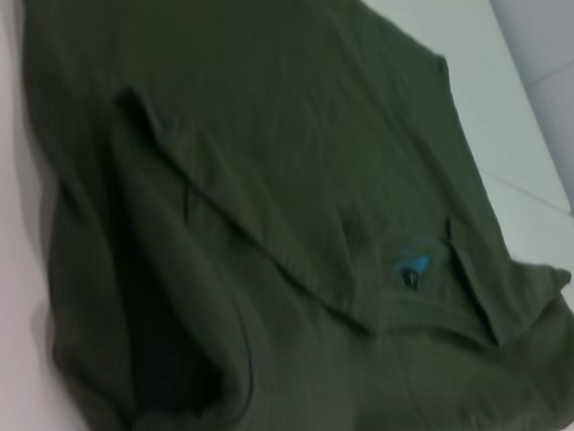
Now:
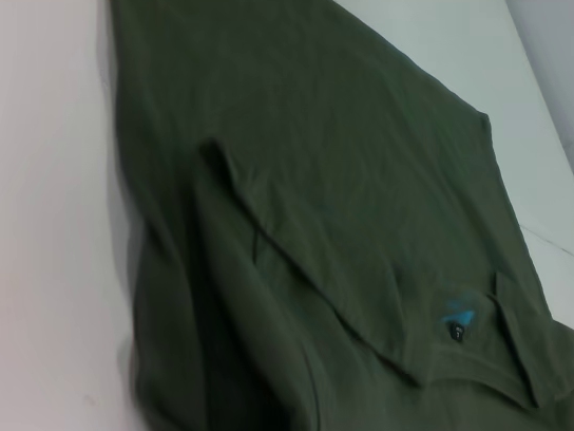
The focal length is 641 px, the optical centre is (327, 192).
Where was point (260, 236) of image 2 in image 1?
[191, 191]
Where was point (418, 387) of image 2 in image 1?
[369, 336]
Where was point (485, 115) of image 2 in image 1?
[443, 58]
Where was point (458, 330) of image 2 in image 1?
[412, 276]
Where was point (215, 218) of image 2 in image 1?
[136, 173]
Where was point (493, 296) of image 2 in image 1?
[447, 240]
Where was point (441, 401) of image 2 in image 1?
[393, 349]
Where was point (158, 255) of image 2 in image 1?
[74, 215]
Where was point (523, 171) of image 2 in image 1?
[482, 114]
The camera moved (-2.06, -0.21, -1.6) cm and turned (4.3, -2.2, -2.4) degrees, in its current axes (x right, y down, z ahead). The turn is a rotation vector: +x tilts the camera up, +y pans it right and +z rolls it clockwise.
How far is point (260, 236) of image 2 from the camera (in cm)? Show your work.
In image 1: (191, 191)
Lens distortion: small
Corrected for the turn = (191, 191) rotated by (-4.3, 2.2, 2.4) degrees = (215, 234)
Parallax in x = 215 − 260 = -45 px
Pixels from centre = 215 − 327 = -112 px
Depth = (focal length × move right − pixels from centre × move ahead) ÷ parallax = (641 × (-2.06) − (-112) × (-1.6)) ÷ (-45) = (-1320.46 − 179.2) ÷ (-45) = -1499.66 ÷ (-45) = 33.3 cm
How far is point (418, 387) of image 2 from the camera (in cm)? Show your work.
In image 1: (369, 336)
Lens distortion: small
Corrected for the turn = (369, 336) rotated by (-4.3, 2.2, 2.4) degrees = (388, 390)
Parallax in x = 388 − 418 = -30 px
Pixels from centre = 388 − 327 = 61 px
Depth = (focal length × move right − pixels from centre × move ahead) ÷ parallax = (641 × (-2.06) − 61 × (-1.6)) ÷ (-30) = (-1320.46 − (-97.6)) ÷ (-30) = -1222.86 ÷ (-30) = 40.8 cm
